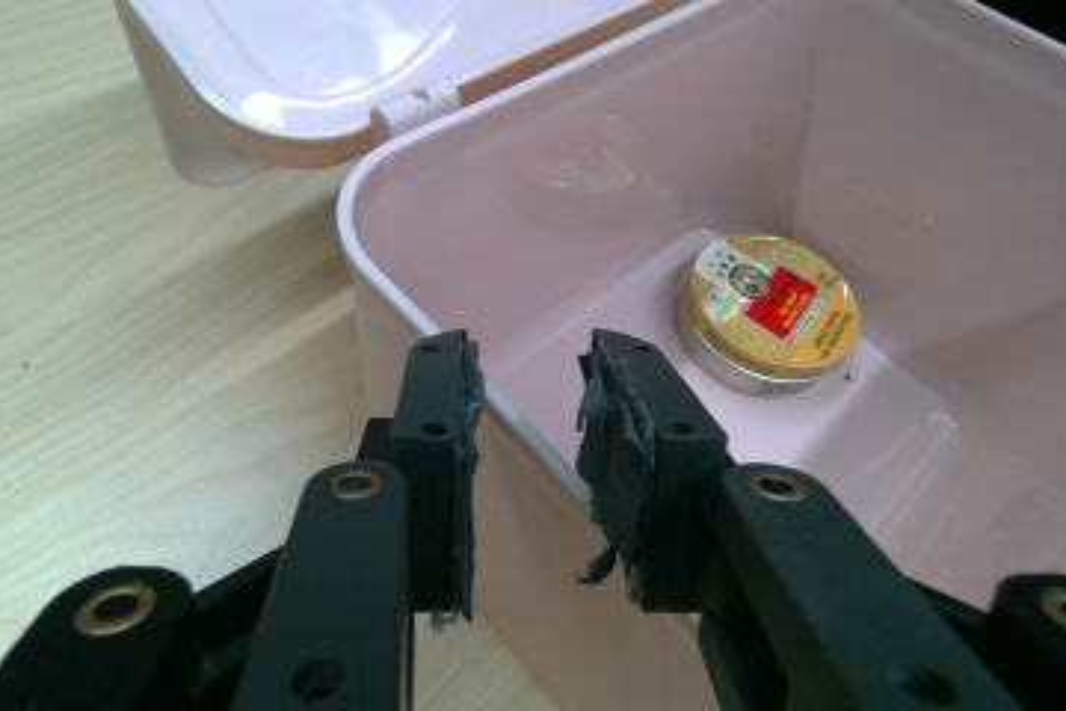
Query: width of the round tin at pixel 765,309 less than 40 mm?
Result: No.
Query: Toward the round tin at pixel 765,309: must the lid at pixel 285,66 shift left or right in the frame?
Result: Right.
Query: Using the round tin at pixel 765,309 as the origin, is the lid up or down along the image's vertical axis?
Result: Up.
